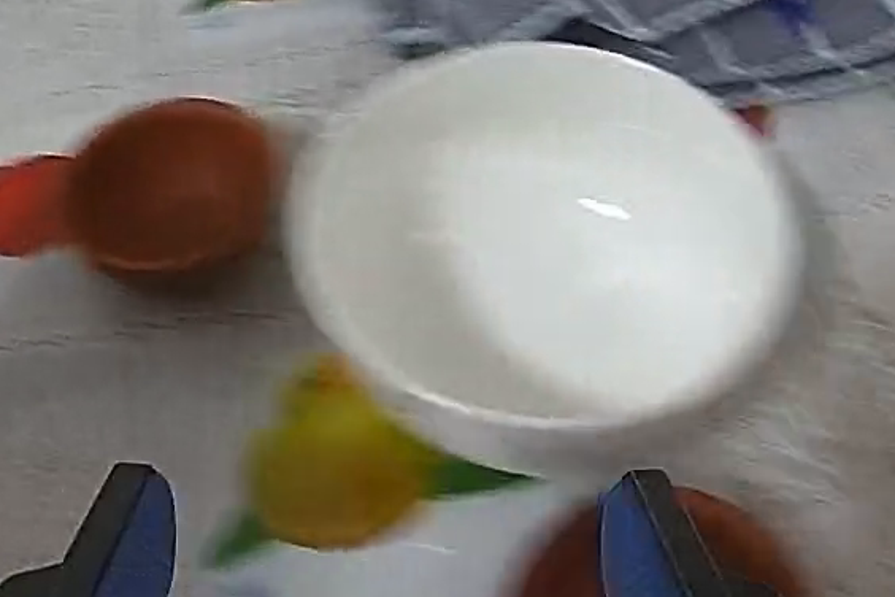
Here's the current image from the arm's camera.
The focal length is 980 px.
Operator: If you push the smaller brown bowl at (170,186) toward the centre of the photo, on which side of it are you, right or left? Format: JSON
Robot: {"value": "left"}
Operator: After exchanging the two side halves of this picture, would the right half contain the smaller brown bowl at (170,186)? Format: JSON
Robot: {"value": "yes"}
